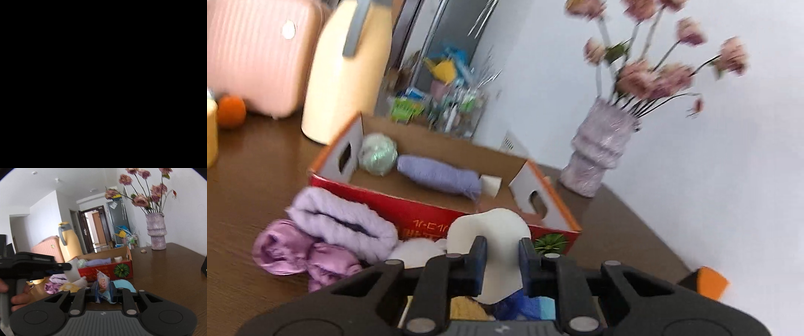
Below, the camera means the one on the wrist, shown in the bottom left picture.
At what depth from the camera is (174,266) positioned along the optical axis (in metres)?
0.328

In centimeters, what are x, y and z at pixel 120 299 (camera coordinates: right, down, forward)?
(1.8, 4.3, 10.0)

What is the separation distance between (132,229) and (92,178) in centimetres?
212.5

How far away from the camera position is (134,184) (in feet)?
3.619

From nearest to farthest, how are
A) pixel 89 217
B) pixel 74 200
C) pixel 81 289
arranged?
pixel 81 289 → pixel 74 200 → pixel 89 217

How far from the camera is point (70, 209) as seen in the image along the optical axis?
3.294 metres

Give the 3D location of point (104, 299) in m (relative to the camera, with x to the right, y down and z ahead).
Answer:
(0.002, 0.114, 0.267)

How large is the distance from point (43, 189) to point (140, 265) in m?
3.306

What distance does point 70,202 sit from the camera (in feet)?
11.098

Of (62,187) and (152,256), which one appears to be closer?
(152,256)

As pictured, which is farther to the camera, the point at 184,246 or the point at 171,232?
the point at 171,232

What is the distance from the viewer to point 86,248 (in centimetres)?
445.1

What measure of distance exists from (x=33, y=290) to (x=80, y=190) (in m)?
3.873

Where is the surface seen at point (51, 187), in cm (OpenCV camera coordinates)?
(-160.3, -225.5, 198.0)

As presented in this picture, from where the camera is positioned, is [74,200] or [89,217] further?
[89,217]

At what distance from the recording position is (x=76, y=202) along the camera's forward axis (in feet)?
13.111

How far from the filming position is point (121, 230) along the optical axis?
8.834 feet

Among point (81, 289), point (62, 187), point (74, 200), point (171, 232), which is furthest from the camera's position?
point (74, 200)

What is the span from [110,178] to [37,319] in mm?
3570

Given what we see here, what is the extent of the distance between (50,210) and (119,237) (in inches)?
99.13

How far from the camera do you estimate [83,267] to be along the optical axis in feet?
1.744

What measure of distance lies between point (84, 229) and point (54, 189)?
2.377m

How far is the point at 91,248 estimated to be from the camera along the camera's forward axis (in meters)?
4.773
